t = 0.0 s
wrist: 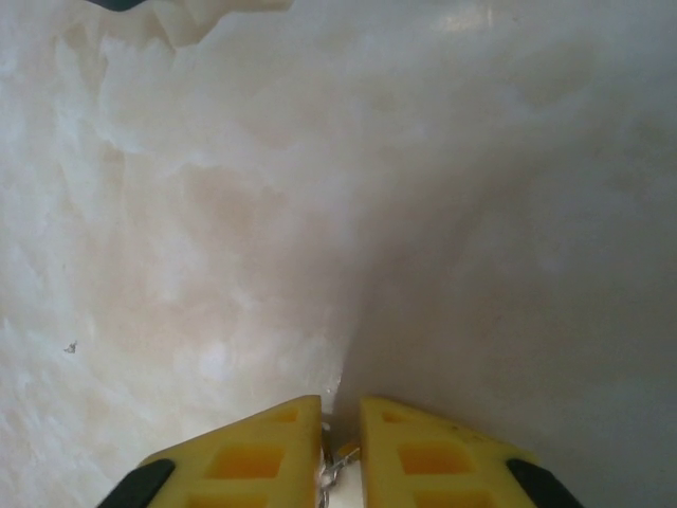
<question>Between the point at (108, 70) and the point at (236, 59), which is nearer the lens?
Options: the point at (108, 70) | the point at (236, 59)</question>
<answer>the point at (236, 59)</answer>
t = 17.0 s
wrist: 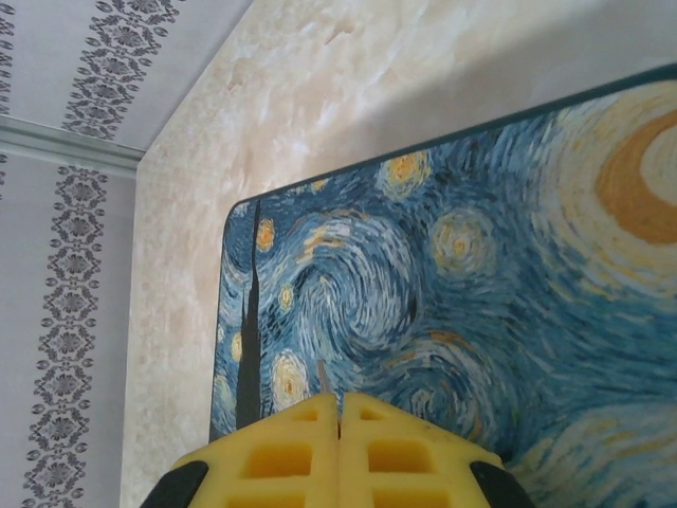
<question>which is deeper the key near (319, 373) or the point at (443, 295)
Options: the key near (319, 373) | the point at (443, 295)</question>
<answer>the key near (319, 373)</answer>
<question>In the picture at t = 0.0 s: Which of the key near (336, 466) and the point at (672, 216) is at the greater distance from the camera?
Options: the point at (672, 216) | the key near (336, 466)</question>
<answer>the key near (336, 466)</answer>
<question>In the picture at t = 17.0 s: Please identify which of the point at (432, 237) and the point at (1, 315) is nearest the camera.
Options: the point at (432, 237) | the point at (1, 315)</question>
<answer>the point at (432, 237)</answer>
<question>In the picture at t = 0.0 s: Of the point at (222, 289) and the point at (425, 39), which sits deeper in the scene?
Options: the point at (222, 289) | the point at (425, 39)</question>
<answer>the point at (222, 289)</answer>
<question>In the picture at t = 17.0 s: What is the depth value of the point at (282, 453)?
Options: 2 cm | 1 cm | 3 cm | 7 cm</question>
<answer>7 cm</answer>
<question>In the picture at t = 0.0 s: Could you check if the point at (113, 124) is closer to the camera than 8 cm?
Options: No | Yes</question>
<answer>No</answer>
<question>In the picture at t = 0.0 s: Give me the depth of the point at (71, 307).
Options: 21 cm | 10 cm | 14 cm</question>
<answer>14 cm</answer>
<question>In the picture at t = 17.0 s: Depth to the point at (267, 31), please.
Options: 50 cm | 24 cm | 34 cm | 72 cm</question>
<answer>34 cm</answer>
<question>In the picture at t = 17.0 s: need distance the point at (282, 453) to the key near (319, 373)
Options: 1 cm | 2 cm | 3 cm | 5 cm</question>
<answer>5 cm</answer>
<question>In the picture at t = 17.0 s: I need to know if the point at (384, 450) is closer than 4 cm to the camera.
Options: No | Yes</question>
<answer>No</answer>
